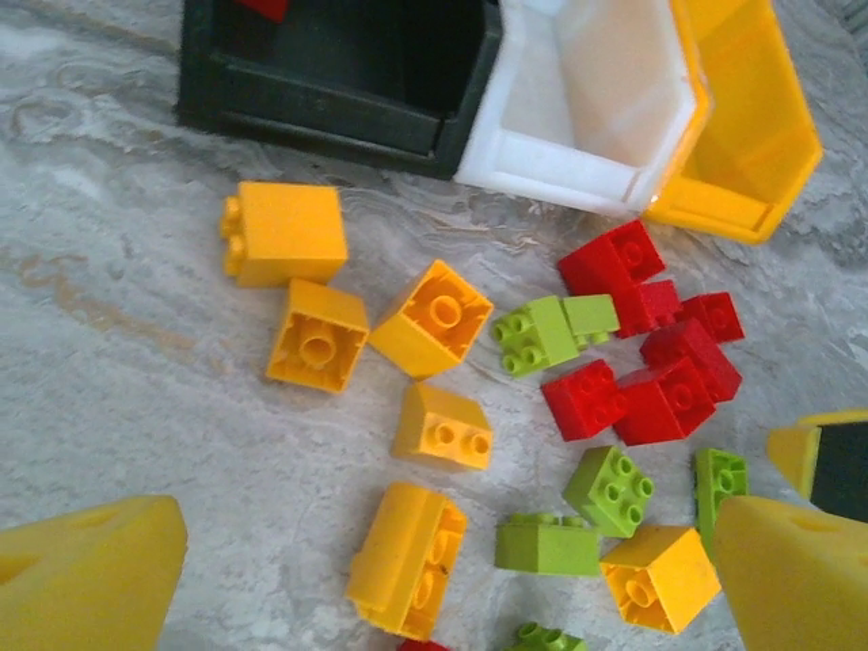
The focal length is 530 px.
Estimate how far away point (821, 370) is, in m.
0.405
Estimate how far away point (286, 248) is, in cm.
19.9
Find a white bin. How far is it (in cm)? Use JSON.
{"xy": [594, 109], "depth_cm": 33.1}
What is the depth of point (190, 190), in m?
0.220
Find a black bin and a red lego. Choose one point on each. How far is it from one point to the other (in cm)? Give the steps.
Black bin: pixel (375, 82), depth: about 27.9 cm
Red lego: pixel (586, 400), depth: about 25.9 cm
Gap across the image: about 19.6 cm
Depth gap = 27.9 - 25.9 = 2.0 cm
Straight-line distance = sqrt(gap across the image^2 + depth gap^2) = sqrt(19.6^2 + 2.0^2) = 19.7 cm
